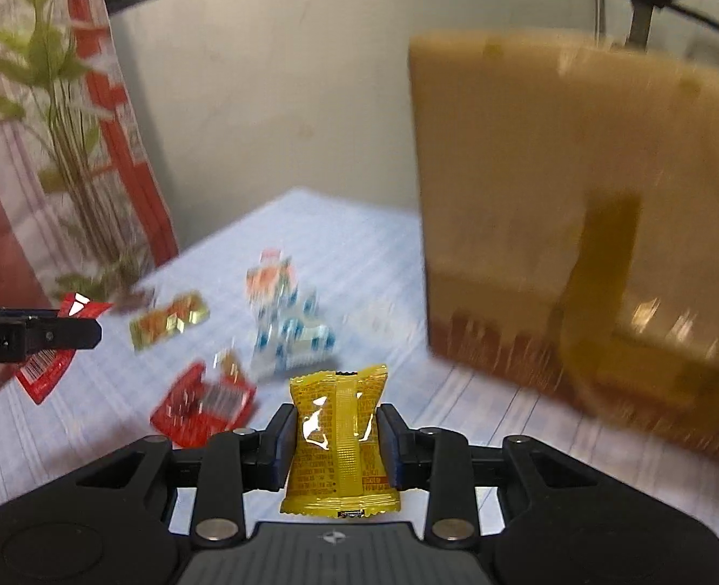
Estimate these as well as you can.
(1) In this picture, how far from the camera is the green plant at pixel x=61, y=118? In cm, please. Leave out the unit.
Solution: 58.1
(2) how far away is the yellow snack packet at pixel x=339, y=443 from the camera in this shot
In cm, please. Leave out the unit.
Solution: 12.0
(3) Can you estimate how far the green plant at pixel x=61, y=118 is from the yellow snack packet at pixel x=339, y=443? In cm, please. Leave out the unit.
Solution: 82.9
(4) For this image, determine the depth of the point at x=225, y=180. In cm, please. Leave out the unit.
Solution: 107.7
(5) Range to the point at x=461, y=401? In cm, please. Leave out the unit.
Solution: 27.0
